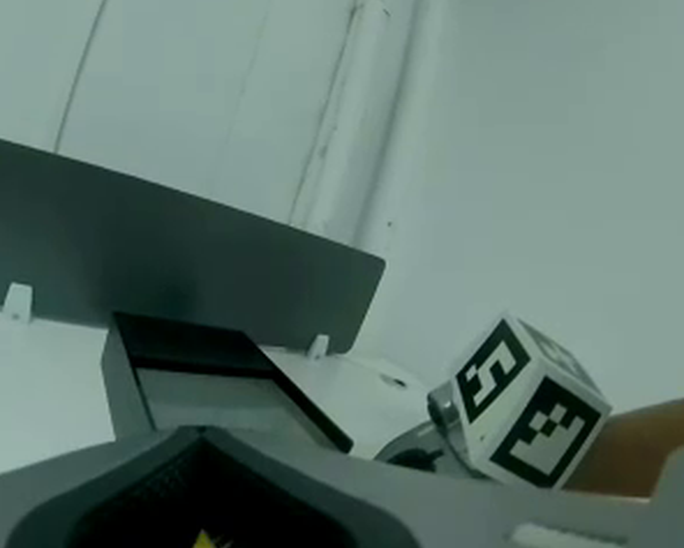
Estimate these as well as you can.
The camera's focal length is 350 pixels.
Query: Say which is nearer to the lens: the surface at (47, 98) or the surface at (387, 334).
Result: The surface at (47, 98).
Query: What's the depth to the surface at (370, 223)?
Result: 886 mm.
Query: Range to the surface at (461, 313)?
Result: 952 mm.
